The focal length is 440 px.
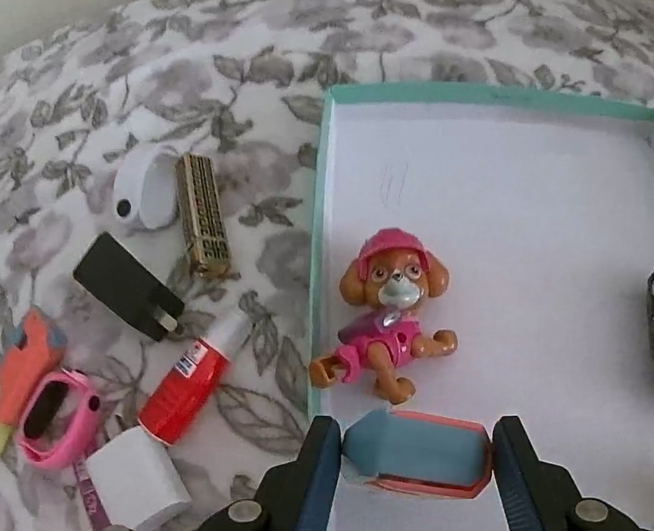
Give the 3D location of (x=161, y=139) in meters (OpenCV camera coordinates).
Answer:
(-0.123, -0.092, 0.299)

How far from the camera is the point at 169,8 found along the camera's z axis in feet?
1.301

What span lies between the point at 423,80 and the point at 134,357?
0.256 m

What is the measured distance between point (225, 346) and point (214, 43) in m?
0.275

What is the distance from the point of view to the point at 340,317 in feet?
0.706

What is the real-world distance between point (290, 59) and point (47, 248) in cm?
22.6

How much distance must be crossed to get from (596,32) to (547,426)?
0.357 metres

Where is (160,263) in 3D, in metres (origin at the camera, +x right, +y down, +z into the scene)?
(-0.101, -0.003, 0.253)

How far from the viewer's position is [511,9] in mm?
333

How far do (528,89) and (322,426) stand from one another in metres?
0.239

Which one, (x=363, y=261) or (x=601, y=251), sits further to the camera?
(x=601, y=251)

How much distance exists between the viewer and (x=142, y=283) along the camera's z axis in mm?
206

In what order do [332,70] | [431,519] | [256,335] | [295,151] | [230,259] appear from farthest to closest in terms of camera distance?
[332,70], [295,151], [230,259], [256,335], [431,519]

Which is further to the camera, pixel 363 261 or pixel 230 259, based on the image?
pixel 230 259

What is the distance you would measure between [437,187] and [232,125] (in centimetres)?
14.8

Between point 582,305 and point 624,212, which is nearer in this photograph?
point 582,305

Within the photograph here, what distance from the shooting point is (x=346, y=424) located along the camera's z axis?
195 mm

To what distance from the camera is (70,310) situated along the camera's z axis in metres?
0.249

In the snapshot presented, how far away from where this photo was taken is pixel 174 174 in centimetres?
26.6

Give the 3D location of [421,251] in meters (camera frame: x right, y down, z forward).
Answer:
(0.042, -0.006, 0.196)

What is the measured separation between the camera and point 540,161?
0.813 feet

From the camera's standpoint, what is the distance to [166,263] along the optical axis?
0.828 ft

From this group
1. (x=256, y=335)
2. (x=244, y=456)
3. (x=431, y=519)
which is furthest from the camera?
(x=256, y=335)
